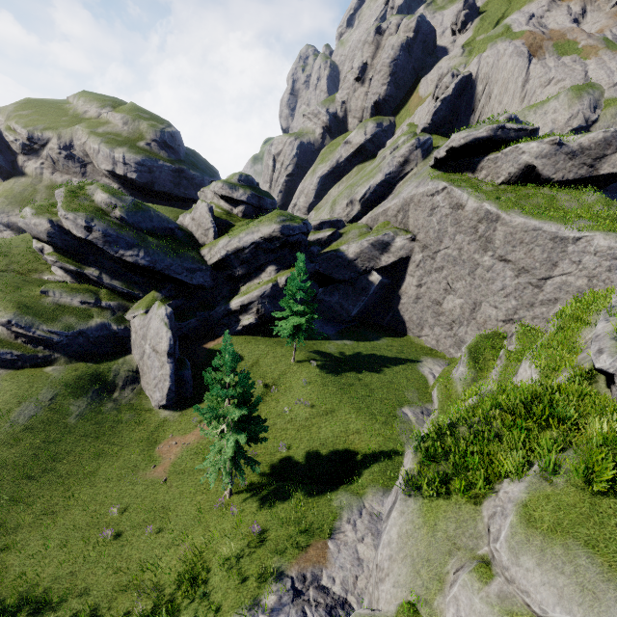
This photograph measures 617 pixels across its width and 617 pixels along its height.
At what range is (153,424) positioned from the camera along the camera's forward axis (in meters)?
26.1

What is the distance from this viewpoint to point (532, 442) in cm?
989

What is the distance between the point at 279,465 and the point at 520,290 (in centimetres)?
2402

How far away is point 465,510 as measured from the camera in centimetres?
945

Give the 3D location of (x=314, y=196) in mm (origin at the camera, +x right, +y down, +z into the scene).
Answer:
(1286, -23050, 63312)

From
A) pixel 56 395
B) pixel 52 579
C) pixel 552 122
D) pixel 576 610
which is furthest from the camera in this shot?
pixel 552 122

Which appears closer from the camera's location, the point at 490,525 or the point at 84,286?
the point at 490,525

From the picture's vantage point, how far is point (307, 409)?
25.0 metres

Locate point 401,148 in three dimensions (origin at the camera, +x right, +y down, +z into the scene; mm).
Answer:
(13853, -23758, 45938)

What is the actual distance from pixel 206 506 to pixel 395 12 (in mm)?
110974

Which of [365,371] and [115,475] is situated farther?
[365,371]

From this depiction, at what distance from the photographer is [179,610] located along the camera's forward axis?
13398 mm

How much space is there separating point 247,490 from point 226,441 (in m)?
4.77

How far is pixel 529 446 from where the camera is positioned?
1015cm

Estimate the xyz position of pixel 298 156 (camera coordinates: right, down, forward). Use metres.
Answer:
(-2.19, -32.92, 66.88)

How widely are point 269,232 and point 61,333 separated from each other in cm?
2119

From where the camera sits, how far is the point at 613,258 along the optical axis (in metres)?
21.1

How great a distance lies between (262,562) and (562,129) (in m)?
52.5

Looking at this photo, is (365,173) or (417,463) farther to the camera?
(365,173)

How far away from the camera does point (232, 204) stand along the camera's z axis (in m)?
39.9

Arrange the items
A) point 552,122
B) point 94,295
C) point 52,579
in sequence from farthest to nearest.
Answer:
point 552,122
point 94,295
point 52,579

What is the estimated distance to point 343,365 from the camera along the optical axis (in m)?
30.6

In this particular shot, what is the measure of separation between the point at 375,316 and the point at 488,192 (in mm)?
19116
